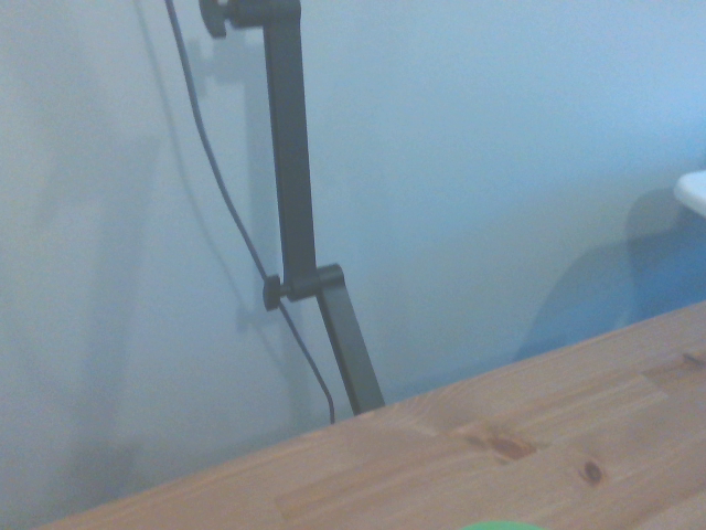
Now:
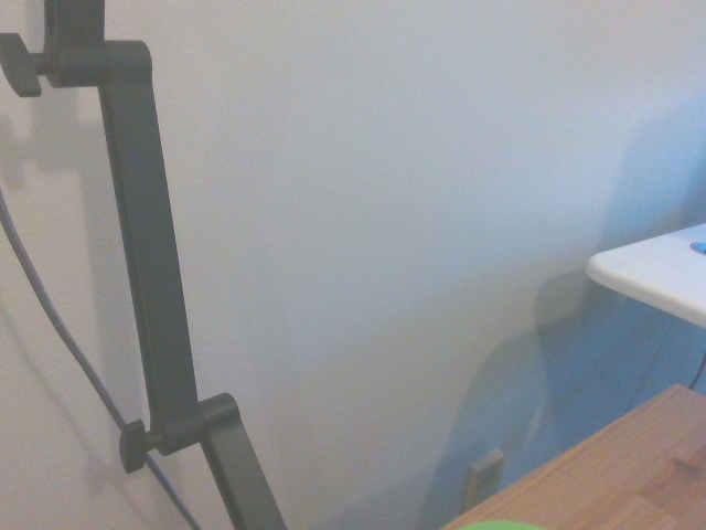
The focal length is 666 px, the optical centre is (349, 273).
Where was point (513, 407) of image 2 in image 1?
[596, 309]
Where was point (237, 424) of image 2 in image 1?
[342, 287]
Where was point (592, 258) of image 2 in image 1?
[681, 179]
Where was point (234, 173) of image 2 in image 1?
[356, 94]
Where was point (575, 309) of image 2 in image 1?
[669, 225]
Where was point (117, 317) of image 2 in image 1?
[263, 201]
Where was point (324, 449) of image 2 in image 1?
[416, 321]
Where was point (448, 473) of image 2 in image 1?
[526, 357]
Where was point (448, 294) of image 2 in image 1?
[538, 202]
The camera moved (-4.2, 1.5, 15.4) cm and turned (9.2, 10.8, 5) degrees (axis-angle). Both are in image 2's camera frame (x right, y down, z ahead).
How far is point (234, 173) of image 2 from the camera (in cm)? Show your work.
Same point in image 1: (356, 94)
Lens distortion: small
Without the rotation = (356, 94) rotated by (-9.2, -10.8, -5) degrees = (220, 208)
Shift in y = 208 - 173 = 35 px
Pixels from centre = 208 - 273 = -65 px
Depth = (focal length * move down - pixels from centre * move ahead) / shift = (666 * 1.5 - (-65) * 15.4) / 35 = (999 - (-1001)) / 35 = 2000 / 35 = 57.1 cm
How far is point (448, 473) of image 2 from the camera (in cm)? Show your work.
Same point in image 1: (526, 357)
Lens distortion: small
Without the rotation = (526, 357) rotated by (-9.2, -10.8, -5) degrees = (411, 454)
Shift in x = 411 - 448 = -37 px
Pixels from centre = 411 - 349 = 62 px
Depth = (focal length * move right - pixels from centre * move ahead) / shift = (666 * (-4.2) - 62 * 15.4) / (-37) = (-2797.2 - 954.8) / (-37) = -3752 / (-37) = 101.4 cm
